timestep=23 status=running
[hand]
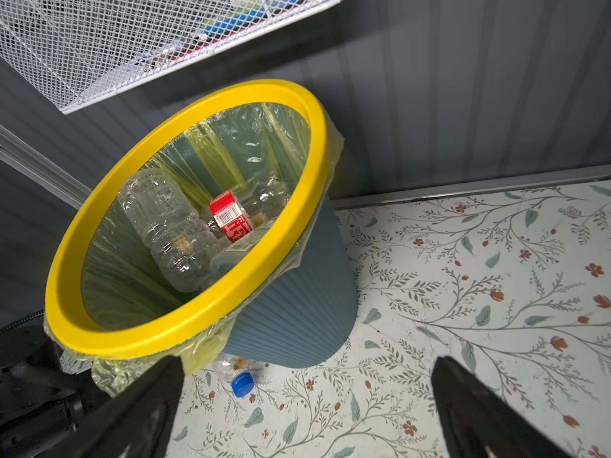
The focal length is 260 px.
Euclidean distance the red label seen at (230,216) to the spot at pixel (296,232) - 17.8 cm
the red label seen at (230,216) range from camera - 31.4 cm
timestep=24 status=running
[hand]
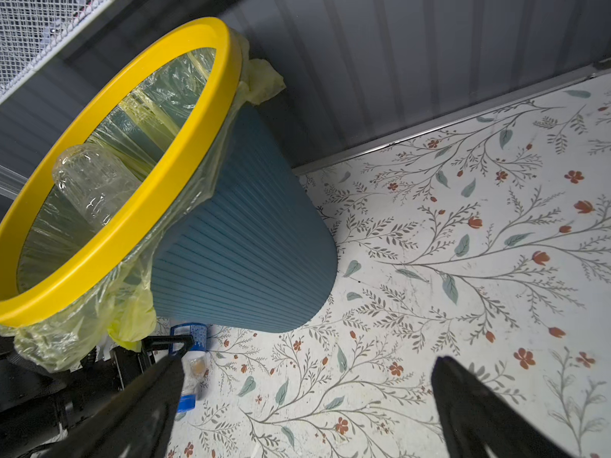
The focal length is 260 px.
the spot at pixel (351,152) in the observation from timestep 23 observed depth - 47.3 cm
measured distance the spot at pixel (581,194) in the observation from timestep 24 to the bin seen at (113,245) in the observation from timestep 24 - 45.0 cm
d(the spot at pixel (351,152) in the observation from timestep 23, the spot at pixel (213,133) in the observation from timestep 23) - 25.0 cm
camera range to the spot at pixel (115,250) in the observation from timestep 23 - 28.2 cm
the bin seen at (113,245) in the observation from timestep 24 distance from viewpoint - 13.3 cm
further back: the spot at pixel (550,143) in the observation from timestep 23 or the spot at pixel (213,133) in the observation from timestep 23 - The spot at pixel (550,143) in the observation from timestep 23
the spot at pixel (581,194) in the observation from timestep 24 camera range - 29.3 cm
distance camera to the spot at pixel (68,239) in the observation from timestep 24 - 27.3 cm
